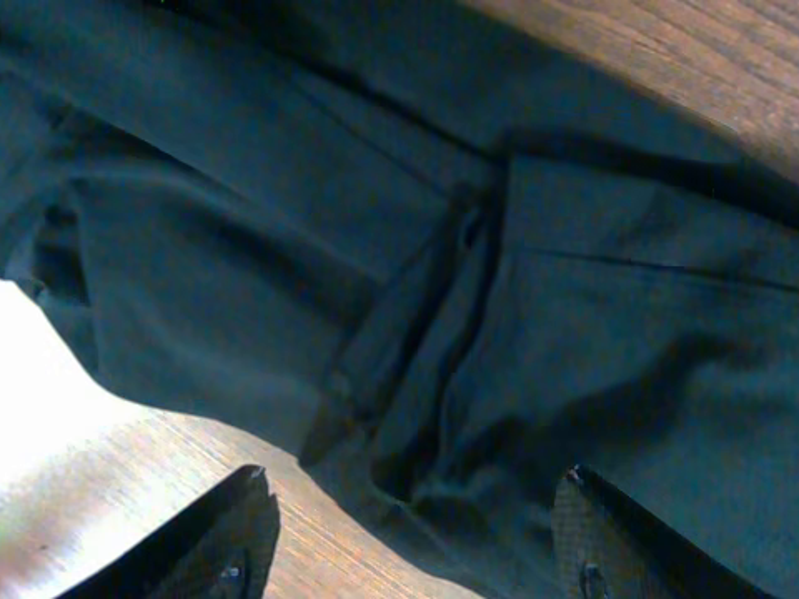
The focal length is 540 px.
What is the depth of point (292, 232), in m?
0.219
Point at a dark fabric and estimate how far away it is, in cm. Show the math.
Location: (363, 235)
Opposite edges: (313, 475), (553, 52)
Span in the image = sqrt((553 - 313)^2 + (475 - 52)^2) = 486 px
Real span: about 19.0 cm
Depth = focal length * real span / span in the image = 540 * 19.0 / 486 = 21.1 cm
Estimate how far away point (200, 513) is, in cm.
7.2
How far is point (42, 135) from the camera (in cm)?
24.6
